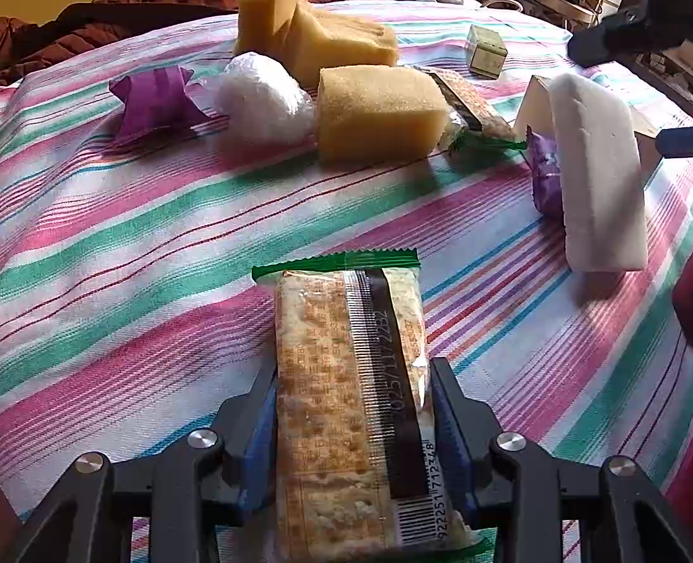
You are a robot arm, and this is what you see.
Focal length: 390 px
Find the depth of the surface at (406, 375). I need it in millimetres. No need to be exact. 104 mm.
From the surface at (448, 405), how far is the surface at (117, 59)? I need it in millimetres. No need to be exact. 370 mm.
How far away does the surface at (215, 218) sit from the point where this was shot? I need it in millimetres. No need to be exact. 164 mm.
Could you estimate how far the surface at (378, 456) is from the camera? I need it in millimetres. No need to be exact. 90 mm.
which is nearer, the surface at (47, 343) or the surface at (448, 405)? The surface at (448, 405).
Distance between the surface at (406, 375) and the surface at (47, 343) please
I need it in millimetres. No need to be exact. 131 mm.
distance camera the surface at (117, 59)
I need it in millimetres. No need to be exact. 264 mm.
